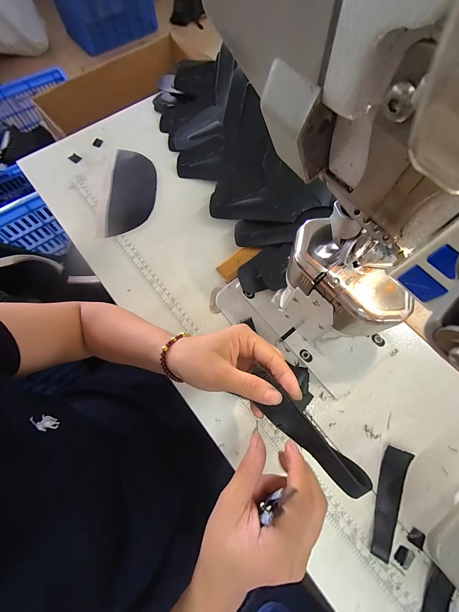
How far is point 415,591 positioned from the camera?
26.9cm

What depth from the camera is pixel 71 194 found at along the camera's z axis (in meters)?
0.441

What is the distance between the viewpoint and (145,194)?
44.1 cm

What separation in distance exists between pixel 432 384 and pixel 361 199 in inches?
12.41

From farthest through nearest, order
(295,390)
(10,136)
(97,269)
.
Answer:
(10,136), (97,269), (295,390)

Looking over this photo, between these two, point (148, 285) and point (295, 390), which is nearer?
point (295, 390)

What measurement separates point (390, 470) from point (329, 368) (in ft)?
0.427

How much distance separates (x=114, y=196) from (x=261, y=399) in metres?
0.407

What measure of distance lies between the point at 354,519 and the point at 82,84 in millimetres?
1129

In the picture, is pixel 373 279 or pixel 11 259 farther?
pixel 11 259

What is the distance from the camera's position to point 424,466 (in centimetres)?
30.1

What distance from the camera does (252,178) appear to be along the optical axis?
39.9cm

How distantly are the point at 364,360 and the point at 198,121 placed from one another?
0.466m

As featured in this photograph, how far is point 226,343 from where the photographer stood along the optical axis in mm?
227

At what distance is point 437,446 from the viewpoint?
0.303m

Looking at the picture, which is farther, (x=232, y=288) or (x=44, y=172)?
(x=44, y=172)

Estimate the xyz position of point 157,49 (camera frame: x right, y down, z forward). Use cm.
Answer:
(-22.1, -78.5, 79.1)

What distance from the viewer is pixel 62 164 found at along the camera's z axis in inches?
18.18

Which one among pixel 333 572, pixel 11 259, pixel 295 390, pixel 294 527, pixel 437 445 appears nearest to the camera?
pixel 294 527

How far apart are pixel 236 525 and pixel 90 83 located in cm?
103.7

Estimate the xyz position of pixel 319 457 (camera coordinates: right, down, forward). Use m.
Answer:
(0.070, 0.118, 0.201)

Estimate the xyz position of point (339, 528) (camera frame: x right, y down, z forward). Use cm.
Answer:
(12.3, 24.9, 29.0)

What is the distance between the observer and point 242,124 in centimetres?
40.9
